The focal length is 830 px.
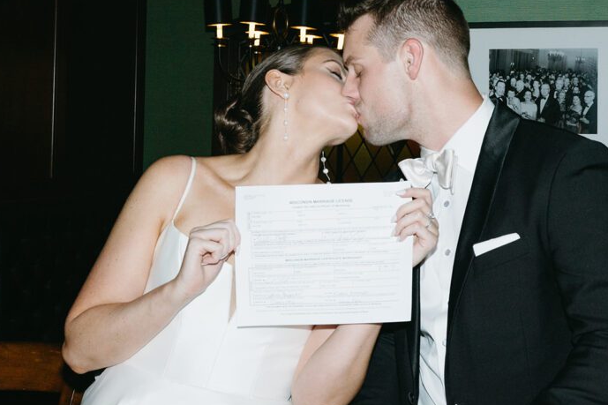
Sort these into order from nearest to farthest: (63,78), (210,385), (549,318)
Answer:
(549,318)
(210,385)
(63,78)

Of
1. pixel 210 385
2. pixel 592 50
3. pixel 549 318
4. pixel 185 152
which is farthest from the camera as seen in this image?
pixel 185 152

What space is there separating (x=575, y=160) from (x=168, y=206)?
1060 millimetres

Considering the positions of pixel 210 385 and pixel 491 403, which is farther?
pixel 210 385

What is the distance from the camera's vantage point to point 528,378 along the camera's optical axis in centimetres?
168

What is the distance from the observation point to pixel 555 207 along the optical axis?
162cm

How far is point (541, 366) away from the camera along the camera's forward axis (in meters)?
1.68

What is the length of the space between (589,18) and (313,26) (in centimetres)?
311

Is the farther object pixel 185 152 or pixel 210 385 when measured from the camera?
pixel 185 152

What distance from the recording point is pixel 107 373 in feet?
7.15

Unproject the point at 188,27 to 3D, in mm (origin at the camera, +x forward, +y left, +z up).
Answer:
(7740, 1062, 1611)

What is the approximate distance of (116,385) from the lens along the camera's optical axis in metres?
2.14

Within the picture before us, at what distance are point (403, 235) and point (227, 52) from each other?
6266 mm

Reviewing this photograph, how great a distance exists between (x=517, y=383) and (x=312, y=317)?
447 millimetres

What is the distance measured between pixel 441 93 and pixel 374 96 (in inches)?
6.3

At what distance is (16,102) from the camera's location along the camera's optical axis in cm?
480

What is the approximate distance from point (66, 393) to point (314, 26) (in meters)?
4.14

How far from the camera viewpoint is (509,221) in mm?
1685

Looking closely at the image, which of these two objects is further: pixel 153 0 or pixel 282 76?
pixel 153 0

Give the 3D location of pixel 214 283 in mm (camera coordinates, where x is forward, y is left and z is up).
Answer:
(2157, 229, -210)

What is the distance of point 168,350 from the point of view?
7.01 ft

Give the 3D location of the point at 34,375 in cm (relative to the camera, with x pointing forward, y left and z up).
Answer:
(208, 66, -43)

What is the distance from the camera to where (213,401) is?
6.81ft
